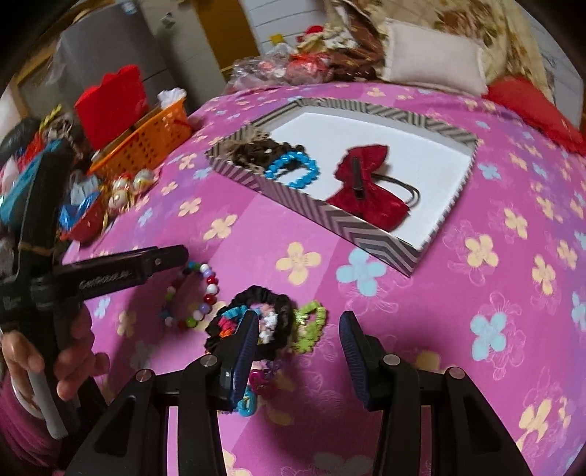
Q: What is the depth value of the striped box near (370, 240)? In inches, please. No need to be exact.
A: 6
Q: What's the depth of the point at (181, 136) in this frame? In inches, please. No need to be exact.
A: 20
Q: Tell me how far into the scene the red bow near (366, 187) sits, measured from the camera. In inches, please. No need to be exact.
A: 8
Q: Is the black scrunchie near (271, 315) more than 8 inches from where the picture was taken? Yes or no?
A: no
Q: Depth estimate for the point at (107, 299), please. In inches, please. No need to be exact.
A: 9
Q: So how far is the red bow near (366, 187) from the black scrunchie near (271, 315)? In inches, please. No need to be exact.
A: 5
Q: Determine whether the point at (271, 175) or the point at (282, 137) is closer to the camera.
A: point at (271, 175)
Q: What's the z-distance of the point at (262, 430) from the camera? In inches, please. No need to be exact.
A: 5
